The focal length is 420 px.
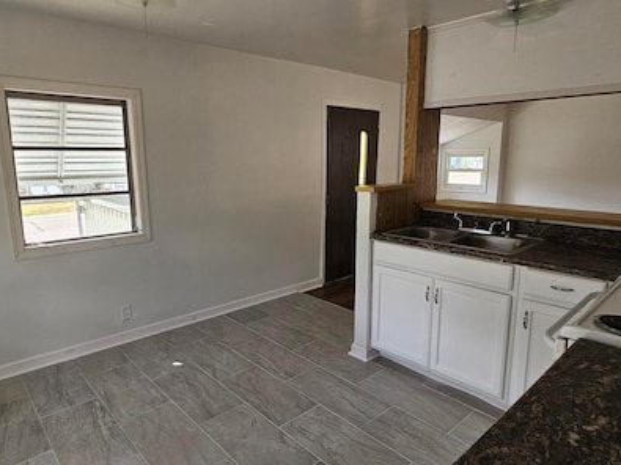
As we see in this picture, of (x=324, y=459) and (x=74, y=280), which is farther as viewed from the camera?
(x=74, y=280)

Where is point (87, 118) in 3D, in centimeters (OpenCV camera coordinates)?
(-152, -77, 281)

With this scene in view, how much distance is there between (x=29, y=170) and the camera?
2620 mm

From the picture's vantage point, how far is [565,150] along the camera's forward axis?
4.25 meters

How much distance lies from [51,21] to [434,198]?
2831 millimetres

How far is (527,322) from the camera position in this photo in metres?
2.18

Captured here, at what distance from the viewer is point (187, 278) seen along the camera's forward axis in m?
3.46

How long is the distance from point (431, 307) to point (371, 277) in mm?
464

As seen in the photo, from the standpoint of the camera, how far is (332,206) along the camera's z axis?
4.56 m

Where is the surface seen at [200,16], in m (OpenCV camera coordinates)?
(-0.68, -1.33, 2.57)

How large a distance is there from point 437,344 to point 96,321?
2.36 metres

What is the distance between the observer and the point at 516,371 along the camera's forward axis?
2249 mm

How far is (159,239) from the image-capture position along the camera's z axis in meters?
3.24

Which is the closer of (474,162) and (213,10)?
(213,10)

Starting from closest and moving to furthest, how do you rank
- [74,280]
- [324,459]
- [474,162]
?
[324,459]
[74,280]
[474,162]

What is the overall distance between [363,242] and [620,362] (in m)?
1.82

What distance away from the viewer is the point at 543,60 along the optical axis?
2.41m

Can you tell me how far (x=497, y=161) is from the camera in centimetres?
480

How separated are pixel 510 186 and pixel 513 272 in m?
2.99

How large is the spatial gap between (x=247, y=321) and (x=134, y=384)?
115cm

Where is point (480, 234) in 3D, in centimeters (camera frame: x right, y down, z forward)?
(111, 2, 279)

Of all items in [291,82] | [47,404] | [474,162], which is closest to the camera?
[47,404]

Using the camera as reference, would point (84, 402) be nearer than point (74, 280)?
Yes
